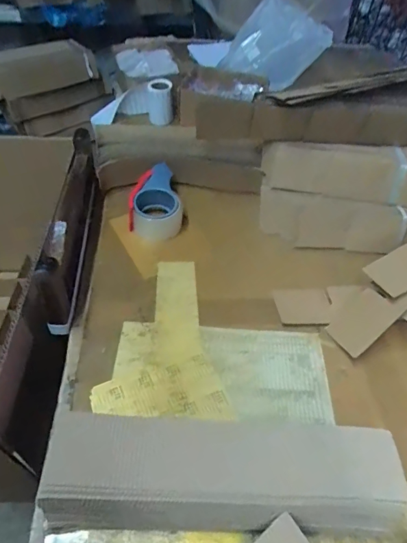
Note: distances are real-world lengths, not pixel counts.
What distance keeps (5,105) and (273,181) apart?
1.107 meters

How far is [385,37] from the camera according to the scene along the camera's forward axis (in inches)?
88.72

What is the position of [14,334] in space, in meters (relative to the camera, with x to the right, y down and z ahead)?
(-0.268, 0.090, 0.572)

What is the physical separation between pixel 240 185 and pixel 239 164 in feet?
0.169

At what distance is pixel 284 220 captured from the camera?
744 mm

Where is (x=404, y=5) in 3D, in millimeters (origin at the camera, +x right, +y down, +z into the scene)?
(1151, -1524, 2308)

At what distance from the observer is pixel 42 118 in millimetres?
1334

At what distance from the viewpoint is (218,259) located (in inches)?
28.33

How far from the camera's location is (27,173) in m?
1.045

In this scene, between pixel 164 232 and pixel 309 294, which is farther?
pixel 164 232

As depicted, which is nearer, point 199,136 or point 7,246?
point 199,136

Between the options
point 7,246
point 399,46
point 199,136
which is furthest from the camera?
point 399,46

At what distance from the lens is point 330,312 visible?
638 mm

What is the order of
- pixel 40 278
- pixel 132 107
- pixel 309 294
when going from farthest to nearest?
pixel 132 107 > pixel 309 294 > pixel 40 278

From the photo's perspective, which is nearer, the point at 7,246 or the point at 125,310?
the point at 125,310

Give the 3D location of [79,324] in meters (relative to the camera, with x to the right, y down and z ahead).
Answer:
(-0.189, 0.081, 0.615)

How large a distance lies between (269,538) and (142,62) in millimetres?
955

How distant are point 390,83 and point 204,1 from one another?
0.987 metres

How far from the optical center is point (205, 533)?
1.417 feet

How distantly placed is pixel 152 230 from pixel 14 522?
96.5 cm

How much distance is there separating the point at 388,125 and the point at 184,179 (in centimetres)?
38.3

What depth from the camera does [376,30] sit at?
2.181 m

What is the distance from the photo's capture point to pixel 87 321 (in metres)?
0.620
